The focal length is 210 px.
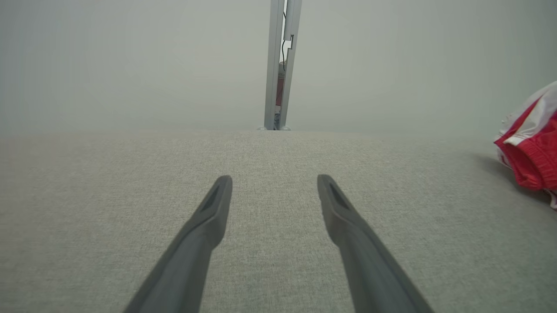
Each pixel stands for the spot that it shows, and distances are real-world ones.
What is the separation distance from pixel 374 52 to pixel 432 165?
1.336ft

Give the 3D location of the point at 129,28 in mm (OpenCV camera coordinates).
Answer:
(-343, -321, 477)

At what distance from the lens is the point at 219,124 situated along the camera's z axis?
2.106 feet

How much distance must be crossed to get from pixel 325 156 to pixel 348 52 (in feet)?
1.358

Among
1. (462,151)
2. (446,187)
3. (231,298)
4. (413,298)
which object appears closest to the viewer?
(413,298)

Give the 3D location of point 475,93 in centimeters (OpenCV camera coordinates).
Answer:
(64.1, -23.7, 65.8)

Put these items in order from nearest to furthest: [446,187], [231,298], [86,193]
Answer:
1. [231,298]
2. [86,193]
3. [446,187]

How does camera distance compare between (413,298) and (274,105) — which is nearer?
(413,298)

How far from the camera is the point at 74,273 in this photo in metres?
0.146

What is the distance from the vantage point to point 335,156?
1.011 ft

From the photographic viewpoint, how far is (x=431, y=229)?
20.6cm

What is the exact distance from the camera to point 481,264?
0.177 metres

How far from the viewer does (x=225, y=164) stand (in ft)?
0.880

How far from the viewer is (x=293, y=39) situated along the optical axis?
1.780 ft

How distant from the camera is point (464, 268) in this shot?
0.174m

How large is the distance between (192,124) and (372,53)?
54.7 cm

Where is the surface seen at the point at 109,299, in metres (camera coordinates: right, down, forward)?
(-0.112, 0.089, 0.135)

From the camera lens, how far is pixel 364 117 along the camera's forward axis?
68.5cm

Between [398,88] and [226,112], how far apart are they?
0.523 m

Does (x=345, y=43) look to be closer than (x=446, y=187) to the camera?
No

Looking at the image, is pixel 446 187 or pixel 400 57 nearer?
pixel 446 187

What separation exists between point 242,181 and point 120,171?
14.4 centimetres

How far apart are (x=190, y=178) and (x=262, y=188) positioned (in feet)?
0.271
